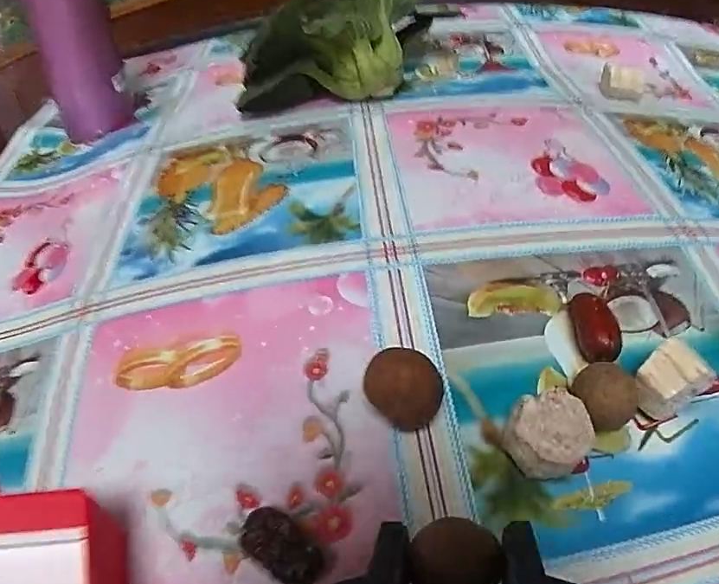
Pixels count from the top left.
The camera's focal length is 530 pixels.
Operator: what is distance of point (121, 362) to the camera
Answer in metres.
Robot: 0.203 metres
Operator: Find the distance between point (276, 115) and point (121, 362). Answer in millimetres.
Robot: 204 millimetres
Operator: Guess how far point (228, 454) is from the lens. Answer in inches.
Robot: 6.6 inches
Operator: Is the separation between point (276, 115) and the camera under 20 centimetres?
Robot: no
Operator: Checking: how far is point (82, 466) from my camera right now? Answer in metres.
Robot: 0.171 metres
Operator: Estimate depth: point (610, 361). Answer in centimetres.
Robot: 16.9 centimetres
